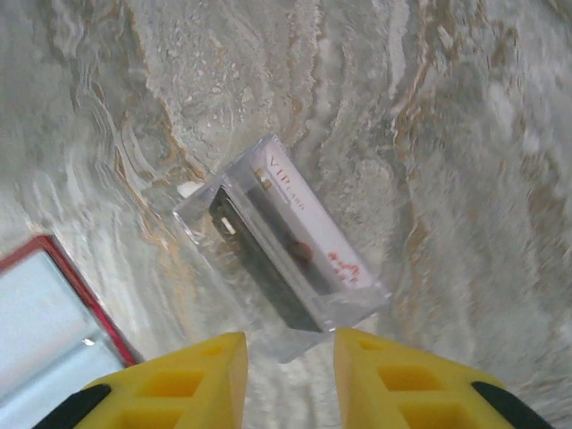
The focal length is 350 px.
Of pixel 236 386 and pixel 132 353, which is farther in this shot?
pixel 132 353

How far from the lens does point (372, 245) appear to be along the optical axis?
23.5cm

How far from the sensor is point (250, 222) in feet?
0.59

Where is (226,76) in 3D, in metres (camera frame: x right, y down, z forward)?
(-0.041, -0.093, 0.234)

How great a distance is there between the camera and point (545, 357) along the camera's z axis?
9.33 inches

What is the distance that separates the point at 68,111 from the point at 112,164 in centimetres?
4.6

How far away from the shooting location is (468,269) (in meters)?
0.24

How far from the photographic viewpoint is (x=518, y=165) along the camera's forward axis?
0.24m

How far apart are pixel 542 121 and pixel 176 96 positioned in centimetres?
25.2

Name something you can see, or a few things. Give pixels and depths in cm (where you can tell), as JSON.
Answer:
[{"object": "credit cards", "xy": [308, 229], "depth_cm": 18.4}, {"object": "clear plastic rectangle", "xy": [344, 314]}]

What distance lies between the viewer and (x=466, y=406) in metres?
0.06

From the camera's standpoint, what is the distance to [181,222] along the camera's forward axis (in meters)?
0.23

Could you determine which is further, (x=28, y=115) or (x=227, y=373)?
(x=28, y=115)

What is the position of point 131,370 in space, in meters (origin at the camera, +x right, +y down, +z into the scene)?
(-0.032, 0.032, 0.070)

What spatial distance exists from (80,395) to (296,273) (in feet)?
0.41

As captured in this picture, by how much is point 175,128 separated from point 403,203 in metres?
0.16

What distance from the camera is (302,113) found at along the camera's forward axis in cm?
23.5
